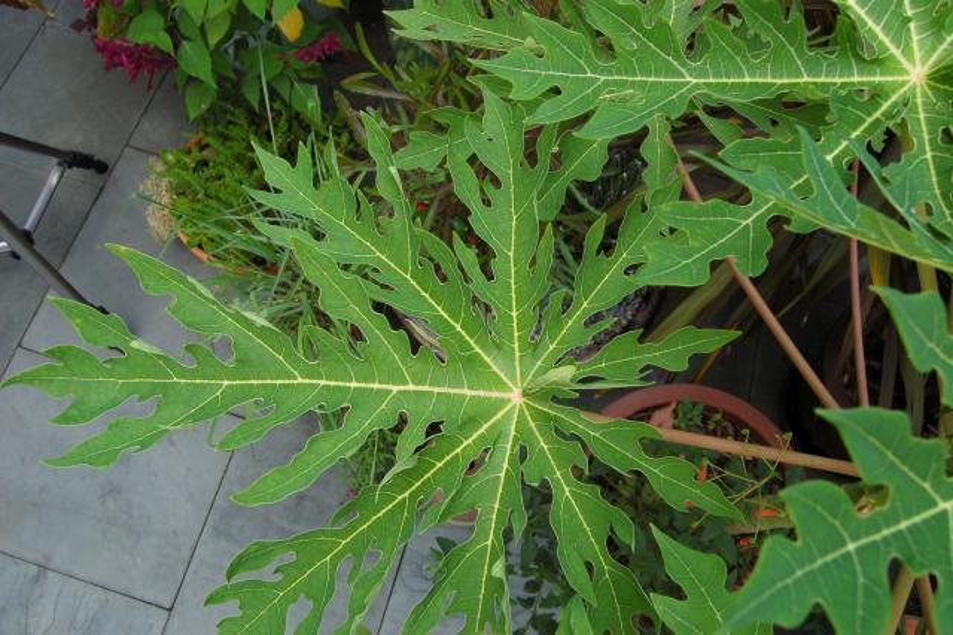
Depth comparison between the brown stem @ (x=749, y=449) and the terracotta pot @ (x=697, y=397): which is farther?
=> terracotta pot
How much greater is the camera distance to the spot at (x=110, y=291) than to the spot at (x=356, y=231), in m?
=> 1.09
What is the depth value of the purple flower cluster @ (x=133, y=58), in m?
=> 2.43
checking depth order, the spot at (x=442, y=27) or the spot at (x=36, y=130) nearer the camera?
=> spot at (x=442, y=27)
